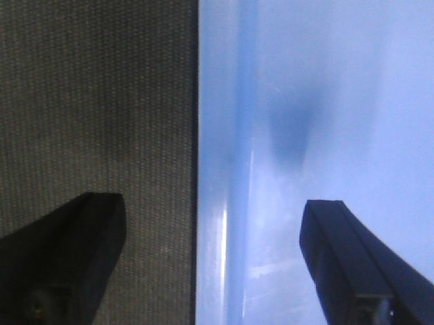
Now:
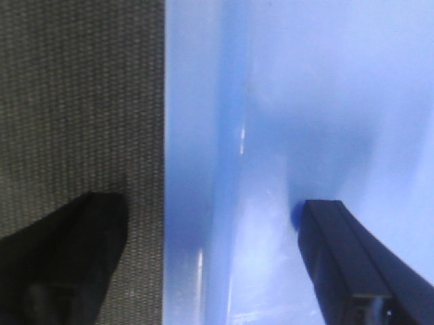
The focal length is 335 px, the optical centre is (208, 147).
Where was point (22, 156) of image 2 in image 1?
[81, 133]
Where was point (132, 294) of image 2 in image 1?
[166, 250]
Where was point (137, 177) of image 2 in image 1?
[171, 149]
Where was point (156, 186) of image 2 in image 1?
[186, 157]
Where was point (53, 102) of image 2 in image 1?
[107, 90]
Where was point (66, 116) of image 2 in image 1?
[116, 101]
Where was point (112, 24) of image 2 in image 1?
[152, 29]
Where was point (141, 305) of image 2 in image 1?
[173, 259]
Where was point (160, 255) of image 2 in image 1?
[189, 216]
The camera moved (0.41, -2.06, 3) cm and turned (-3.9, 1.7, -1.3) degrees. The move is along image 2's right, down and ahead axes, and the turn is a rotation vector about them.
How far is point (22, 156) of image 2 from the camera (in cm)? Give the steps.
In image 1: (81, 133)
Lens distortion: small
Corrected for the turn = (81, 133) rotated by (3.9, -1.7, 1.3) degrees = (69, 107)
Disparity in y = 107 - 156 = -49 px
Pixels from centre = 107 - 147 = -40 px
Depth = (focal length * move down - pixels from centre * move ahead) / disparity = (335 * (-2.06) - (-40) * 3) / (-49) = (-690.1 - (-120)) / (-49) = -570.1 / (-49) = 11.6 cm
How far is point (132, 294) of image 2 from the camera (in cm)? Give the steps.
In image 1: (166, 250)
Lens distortion: small
Corrected for the turn = (166, 250) rotated by (3.9, -1.7, 1.3) degrees = (155, 225)
Disparity in y = 225 - 294 = -69 px
Pixels from centre = 225 - 147 = 78 px
Depth = (focal length * move down - pixels from centre * move ahead) / disparity = (335 * (-2.06) - 78 * 3) / (-69) = (-690.1 - 234) / (-69) = -924.1 / (-69) = 13.4 cm
